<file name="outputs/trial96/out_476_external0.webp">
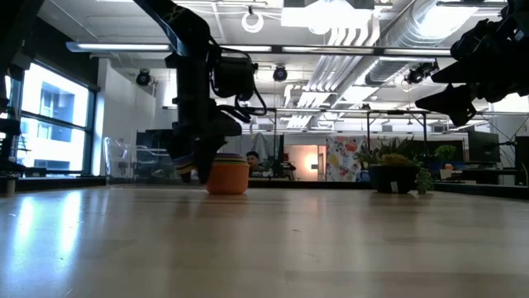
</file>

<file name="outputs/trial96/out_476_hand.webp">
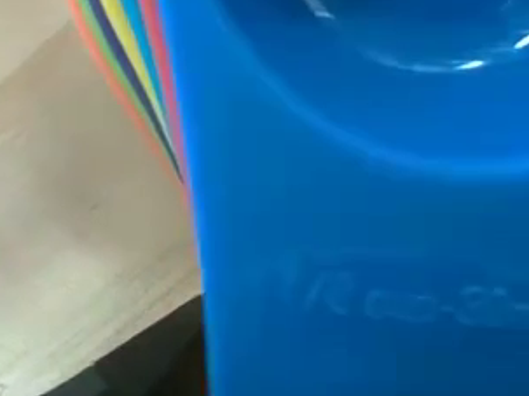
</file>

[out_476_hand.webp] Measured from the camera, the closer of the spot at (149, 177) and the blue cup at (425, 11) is the blue cup at (425, 11).
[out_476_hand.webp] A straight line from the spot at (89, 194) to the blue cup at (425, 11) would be 3.4 inches long.
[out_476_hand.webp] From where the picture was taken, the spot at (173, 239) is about 4.9 inches away.
